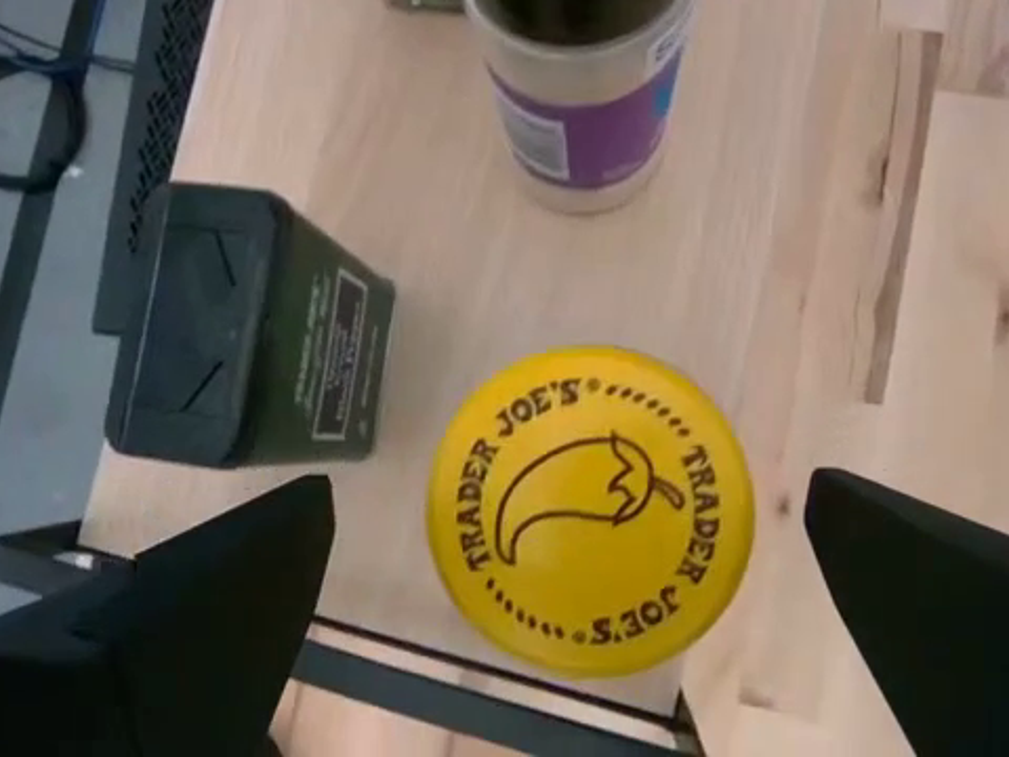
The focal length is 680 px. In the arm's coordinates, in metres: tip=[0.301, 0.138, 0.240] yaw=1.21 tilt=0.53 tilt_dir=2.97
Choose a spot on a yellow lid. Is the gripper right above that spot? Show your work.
Yellow lid: at (593, 518)
Spot straight below the gripper: (581, 503)
Offset right in the picture ≈ 0.003 m
Offset up in the picture ≈ -0.001 m
Picture right, in the arm's axes = (cos(yaw), sin(yaw)) = (cos(1.21), sin(1.21)) = (0.353, 0.936)
Picture up, in the arm's axes = (-sin(yaw), cos(yaw)) = (-0.936, 0.353)
Move = offset right × picture right + offset up × picture up = 0.003 × (0.353, 0.936) + (-0.001) × (-0.936, 0.353) = (0.002, 0.002) m
Target = tip + move = (0.301, 0.138) + (0.002, 0.002) = (0.303, 0.140) m
Distance to move = √(0.002² + 0.002²) = 0.003 m
Lined up (within 0.02 m)? 0.003 < 0.02, so yes
